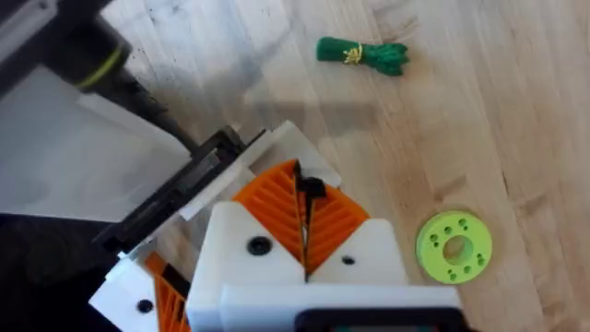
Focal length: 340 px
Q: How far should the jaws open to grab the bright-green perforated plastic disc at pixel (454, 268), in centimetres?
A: Somewhere near 9 cm.
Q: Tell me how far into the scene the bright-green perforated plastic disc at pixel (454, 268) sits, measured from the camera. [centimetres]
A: About 40 cm from the camera.
